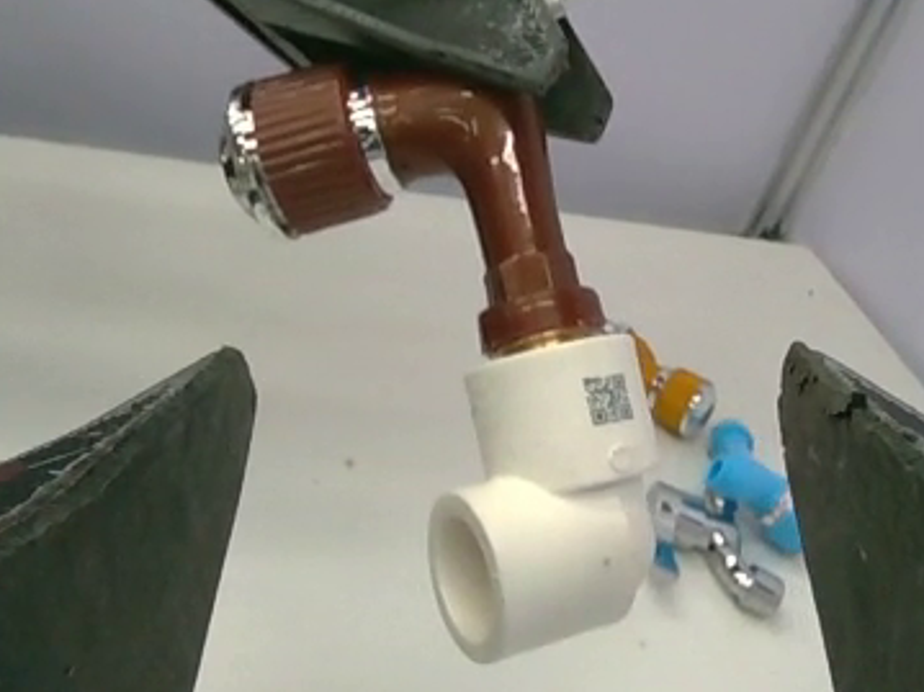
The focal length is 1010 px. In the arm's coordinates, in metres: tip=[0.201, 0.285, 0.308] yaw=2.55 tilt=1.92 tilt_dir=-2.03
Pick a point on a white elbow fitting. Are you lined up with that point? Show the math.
White elbow fitting: at (539, 549)
Where the gripper would land if lowered vertically: below the image
Gap right in the image ≈ 0.022 m
Gap up in the image ≈ 0.019 m
Image right, in the arm's axes = (cos(yaw), sin(yaw)) = (cos(2.55), sin(2.55)) = (-0.830, 0.558)
Image up, in the arm's axes = (-sin(yaw), cos(yaw)) = (-0.558, -0.830)
Move = gap right × image right + gap up × image up = 0.022 × (-0.830, 0.558) + 0.019 × (-0.558, -0.830) = (-0.029, -0.003) m
Target = tip + move = (0.201, 0.285) + (-0.029, -0.003) = (0.172, 0.282) m
Length of the move = √((-0.029)² + (-0.003)²) = 0.029 m
Lined up (within 0.02 m)? 0.029 ≥ 0.02, so no
